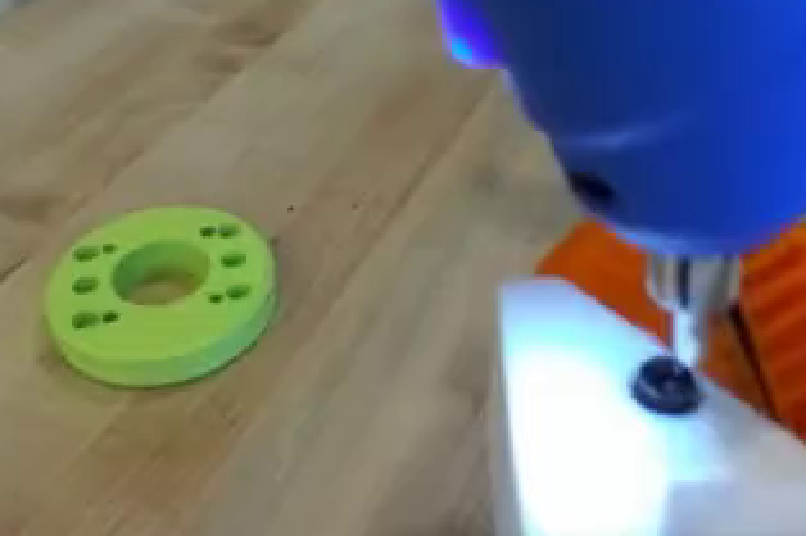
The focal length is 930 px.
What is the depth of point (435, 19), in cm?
60.7
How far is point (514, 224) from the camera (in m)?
0.45
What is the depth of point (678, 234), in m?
0.12
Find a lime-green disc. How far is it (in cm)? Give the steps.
Location: (160, 293)
Edges: (47, 297), (275, 297)
Size in the image = 275 - 47 = 228 px
Real size ~ 8.9 cm
Distance from the camera = focal length * real size / size in the image = 930 * 8.9 / 228 = 36.3 cm
